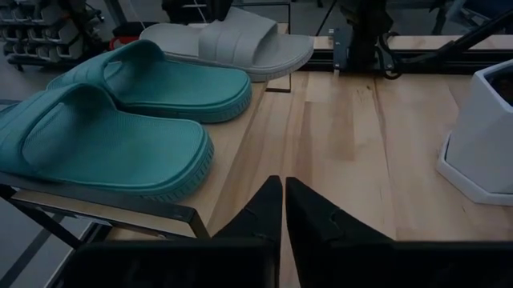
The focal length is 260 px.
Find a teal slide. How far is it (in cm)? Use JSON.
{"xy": [157, 87], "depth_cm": 30.4}
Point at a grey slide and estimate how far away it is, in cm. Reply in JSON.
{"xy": [239, 43], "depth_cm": 30.7}
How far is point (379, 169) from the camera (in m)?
0.40
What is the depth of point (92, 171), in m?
0.21
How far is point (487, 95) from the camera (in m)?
0.29
